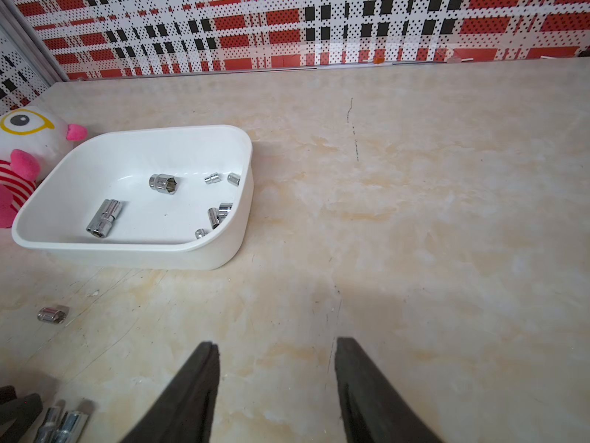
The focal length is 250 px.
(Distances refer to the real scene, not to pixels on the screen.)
Quick check: how far is the spot at pixel column 129, row 31 from the spot at pixel column 260, row 16?
=> ~32.2 centimeters
How far into the scene is the spot at pixel column 296, row 59, counting from the camera?
=> ~55.6 centimeters
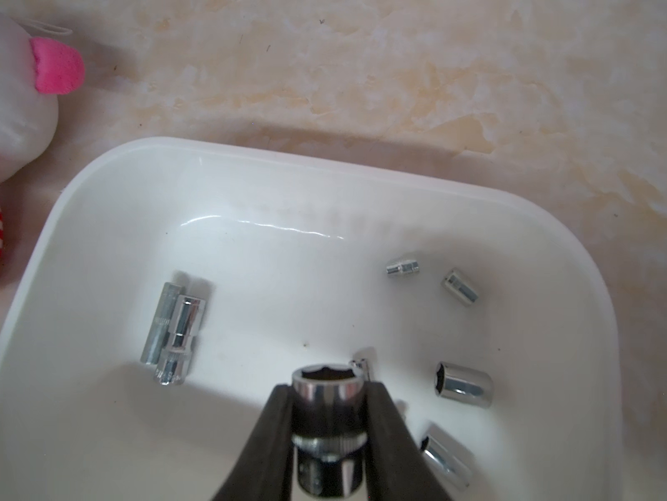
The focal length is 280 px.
Quick check: how far is the spot at pixel column 628, row 383 from the spot at pixel column 290, row 165?
=> ~22.0 centimeters
How far into the scene is the spot at pixel column 421, row 351, counting from the camera?
=> ~17.0 centimeters
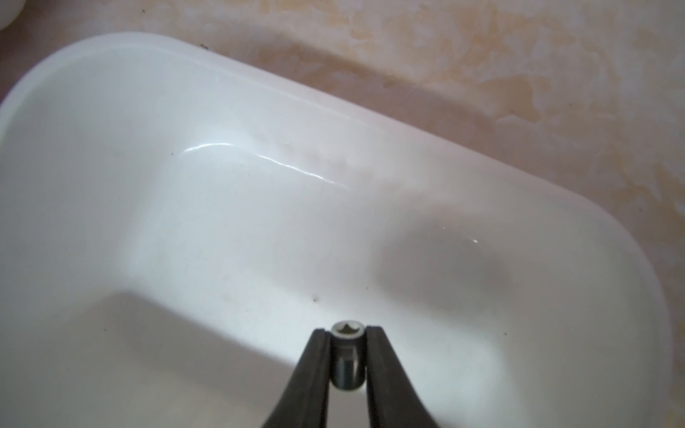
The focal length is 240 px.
Quick check: how far is the spot at pixel column 489, row 71 from the small held socket at column 346, row 356?
=> ~17.8 centimeters
How far into the scene is the spot at pixel column 155, row 326, counting from the camera?
=> ~14.2 centimeters
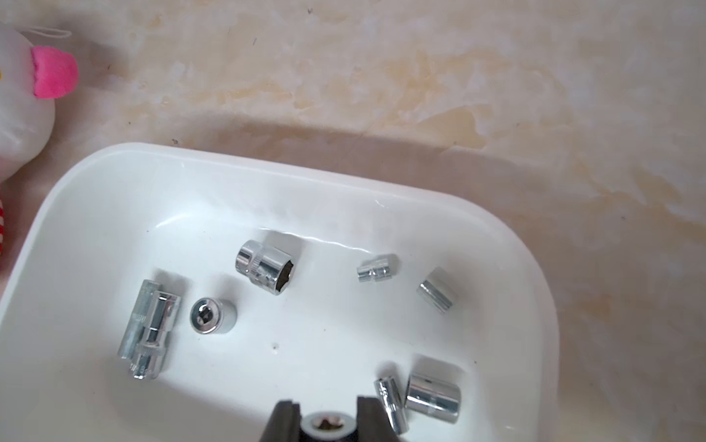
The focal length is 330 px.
Quick check: how far is the spot at pixel column 691, row 22 from the spot at pixel column 360, row 236?
=> ~24.6 centimeters
How far into the scene is the spot at pixel column 691, row 22, counting from the camera?
=> ~23.4 centimeters
